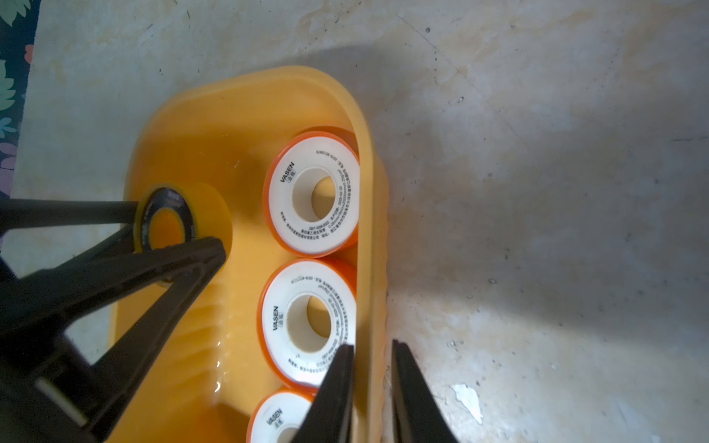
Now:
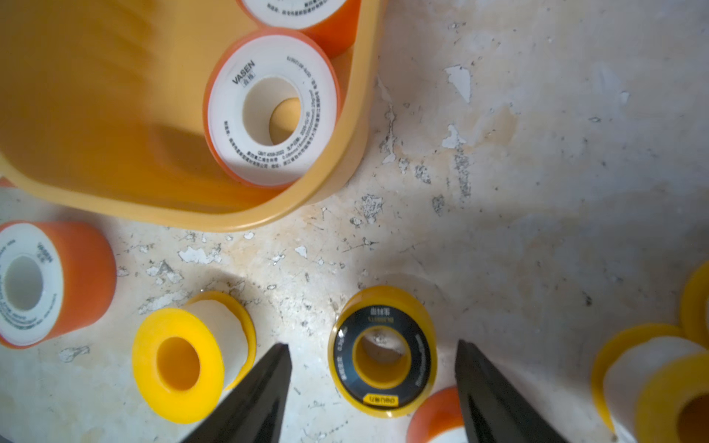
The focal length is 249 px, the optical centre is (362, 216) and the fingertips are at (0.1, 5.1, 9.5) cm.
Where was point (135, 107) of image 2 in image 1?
[201, 399]
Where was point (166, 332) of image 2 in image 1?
out of view
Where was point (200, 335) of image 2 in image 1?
out of view
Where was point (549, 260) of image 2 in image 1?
out of view
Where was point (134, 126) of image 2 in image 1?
[200, 419]
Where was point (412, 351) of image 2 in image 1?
out of view
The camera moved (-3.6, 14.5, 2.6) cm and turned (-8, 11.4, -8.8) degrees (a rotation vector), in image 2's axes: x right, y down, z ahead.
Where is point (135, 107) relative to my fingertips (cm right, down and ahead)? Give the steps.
In image 1: (201, 399)
Lens distortion: small, but non-square pixels can throw off triangulation
Depth by eye ≈ 14.4 cm
Right of the camera ≈ -13.2 cm
Down from the camera ≈ -5.9 cm
From the fingertips = (right, down, depth) − fingertips = (-13.2, -5.9, 14.4) − (0.1, 5.1, 9.5) = (-13.3, -11.0, 4.9) cm
Is that point where the fingertips would close? no
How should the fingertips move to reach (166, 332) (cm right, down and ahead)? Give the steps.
In image 1: out of view, so can't triangulate
Depth by eye ≈ 13.0 cm
Right of the camera ≈ -10.3 cm
Down from the camera ≈ 5.7 cm
From the fingertips = (right, down, depth) − fingertips = (-10.3, 5.7, 13.0) − (0.1, 5.1, 9.5) = (-10.4, 0.6, 3.5) cm
Is that point where the fingertips would close? no
